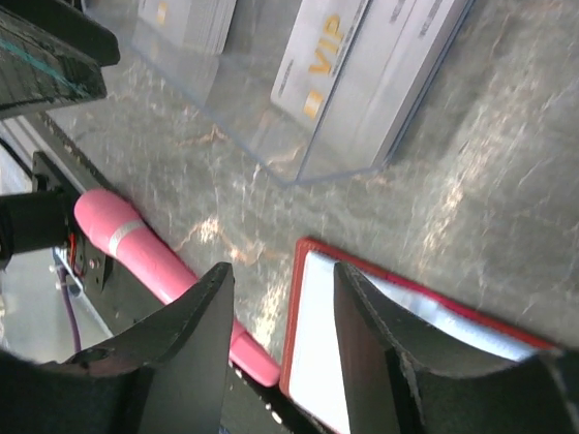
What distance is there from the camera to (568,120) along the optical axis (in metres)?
0.154

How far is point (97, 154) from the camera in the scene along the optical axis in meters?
0.426

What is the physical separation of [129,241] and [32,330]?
0.453m

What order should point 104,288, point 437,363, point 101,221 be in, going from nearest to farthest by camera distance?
point 437,363 → point 101,221 → point 104,288

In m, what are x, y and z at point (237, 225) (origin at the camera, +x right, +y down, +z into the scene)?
(-0.034, 0.006, 0.291)

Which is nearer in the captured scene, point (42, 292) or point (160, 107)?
point (160, 107)

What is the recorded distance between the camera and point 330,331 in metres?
0.234

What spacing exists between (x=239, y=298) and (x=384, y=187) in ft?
0.457

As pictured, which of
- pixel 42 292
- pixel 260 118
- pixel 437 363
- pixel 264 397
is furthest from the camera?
pixel 42 292

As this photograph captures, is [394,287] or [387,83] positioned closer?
[387,83]

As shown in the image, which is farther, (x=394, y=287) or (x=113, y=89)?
(x=113, y=89)

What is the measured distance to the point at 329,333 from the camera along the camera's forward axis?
0.771 ft

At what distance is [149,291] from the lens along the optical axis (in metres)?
0.382

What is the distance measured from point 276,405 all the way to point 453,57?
0.770 feet

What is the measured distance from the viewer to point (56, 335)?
1.959ft

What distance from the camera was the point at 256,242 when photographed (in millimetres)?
281

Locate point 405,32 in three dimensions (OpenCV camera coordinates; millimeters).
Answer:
(46, -72, 175)

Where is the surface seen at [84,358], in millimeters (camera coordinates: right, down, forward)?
(-33, 23, 71)

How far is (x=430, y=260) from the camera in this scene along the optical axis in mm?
199

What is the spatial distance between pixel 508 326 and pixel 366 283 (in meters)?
0.094

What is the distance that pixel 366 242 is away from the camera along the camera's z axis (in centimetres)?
22.2

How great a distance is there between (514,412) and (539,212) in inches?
5.83

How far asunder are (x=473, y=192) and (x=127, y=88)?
29.3cm
